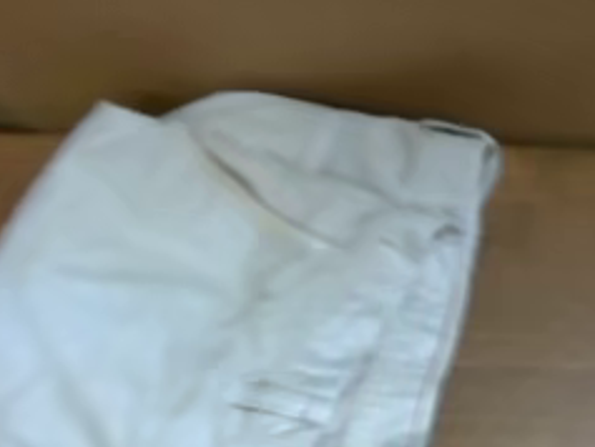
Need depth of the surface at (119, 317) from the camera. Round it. 0.46 m.
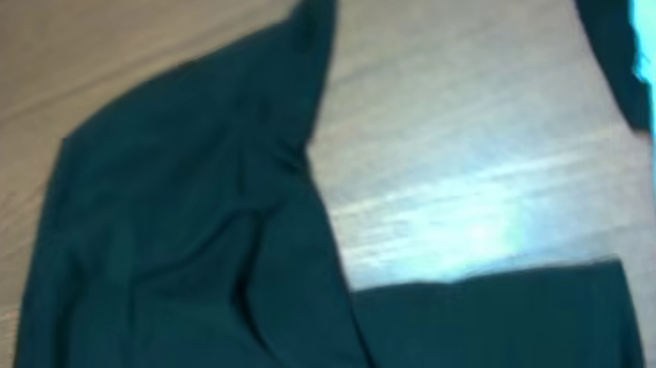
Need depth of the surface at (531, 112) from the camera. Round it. 0.47 m.
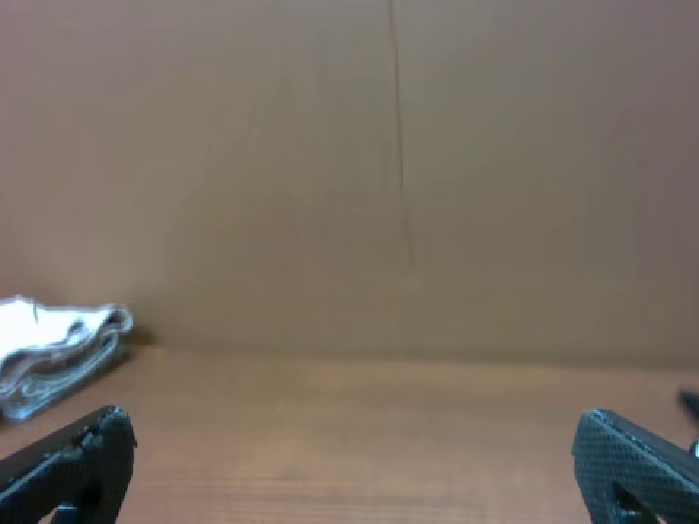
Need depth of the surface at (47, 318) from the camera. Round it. 0.76 m.
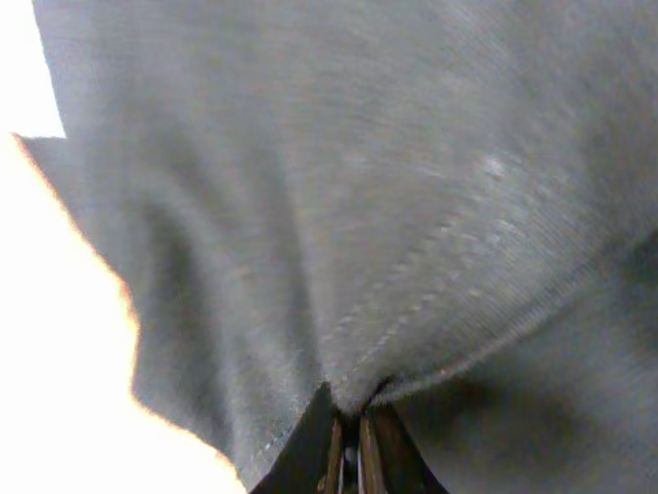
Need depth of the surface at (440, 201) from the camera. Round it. 0.11 m.
